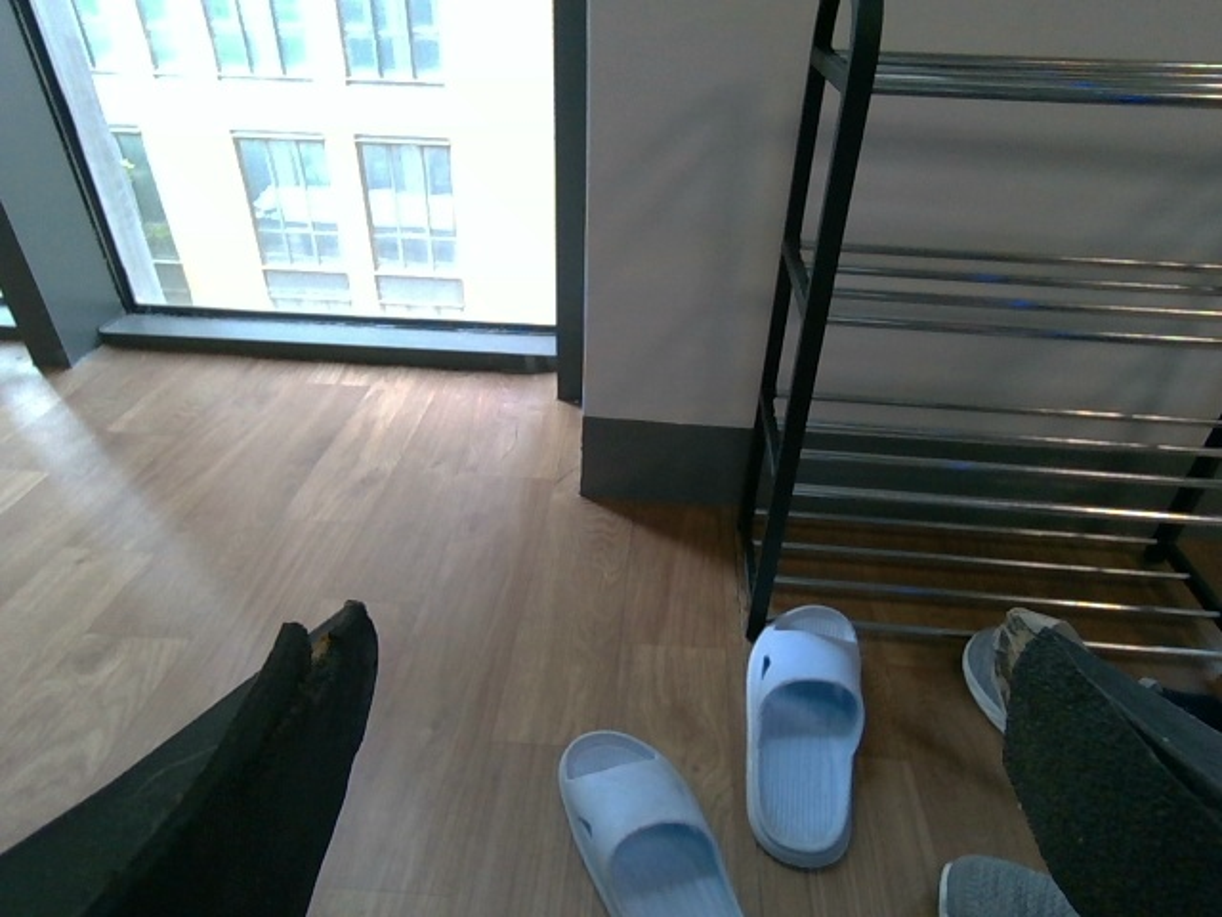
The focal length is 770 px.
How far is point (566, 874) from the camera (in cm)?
57.4
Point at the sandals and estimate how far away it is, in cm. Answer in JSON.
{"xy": [640, 841], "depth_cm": 56.7}
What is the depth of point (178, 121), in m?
1.34
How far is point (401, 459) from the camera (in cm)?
103.2
